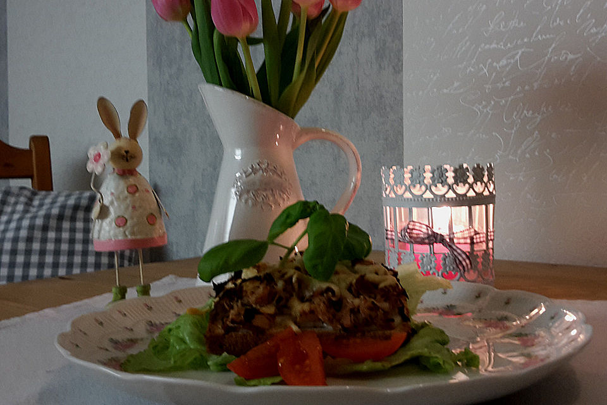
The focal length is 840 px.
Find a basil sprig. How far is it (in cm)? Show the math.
Pixel: (317, 252)
Endpoints: (200, 259), (366, 232)
Apparent size = √((366 - 200)² + (259 - 232)²) = 168 px
Actual size ≈ 8.5 cm
Distance = focal length · actual size / apparent size = 840 · 8.5 / 168 = 42.5 cm
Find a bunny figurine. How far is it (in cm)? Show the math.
Pixel: (125, 193)
Endpoints: (106, 99), (125, 296)
Apparent size = √((125 - 106)² + (296 - 99)²) = 198 px
Actual size ≈ 13.7 cm
Distance = focal length · actual size / apparent size = 840 · 13.7 / 198 = 58.1 cm
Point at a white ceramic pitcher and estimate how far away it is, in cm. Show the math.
Pixel: (261, 168)
Endpoints: (250, 97), (276, 261)
Apparent size = √((276 - 250)² + (261 - 97)²) = 166 px
Actual size ≈ 11.9 cm
Distance = focal length · actual size / apparent size = 840 · 11.9 / 166 = 60.2 cm
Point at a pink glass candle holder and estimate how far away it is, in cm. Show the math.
Pixel: (444, 215)
Endpoints: (382, 167), (494, 276)
Apparent size = √((494 - 382)² + (276 - 167)²) = 156 px
Actual size ≈ 11.9 cm
Distance = focal length · actual size / apparent size = 840 · 11.9 / 156 = 64.1 cm
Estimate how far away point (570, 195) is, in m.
0.79
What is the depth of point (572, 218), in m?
0.79
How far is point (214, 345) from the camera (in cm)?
42.8
